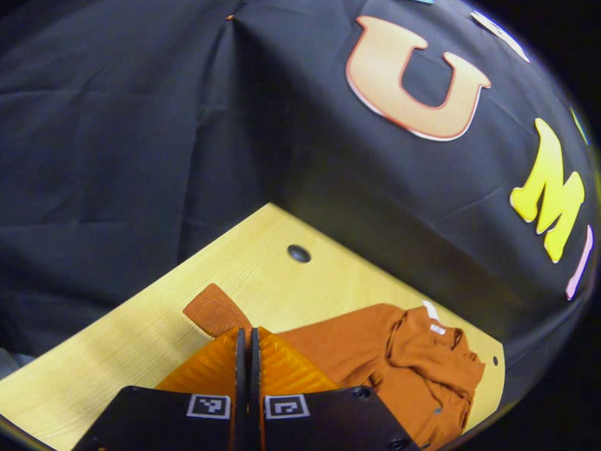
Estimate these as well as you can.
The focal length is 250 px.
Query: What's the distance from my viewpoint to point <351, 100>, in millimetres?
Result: 436 mm
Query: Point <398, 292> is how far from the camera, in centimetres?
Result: 54.7 cm
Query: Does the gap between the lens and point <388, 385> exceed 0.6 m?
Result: No
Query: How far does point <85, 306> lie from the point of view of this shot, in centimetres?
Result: 46.0 cm
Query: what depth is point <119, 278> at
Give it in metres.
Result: 0.523 m
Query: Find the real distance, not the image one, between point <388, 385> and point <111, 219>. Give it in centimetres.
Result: 67.2 cm
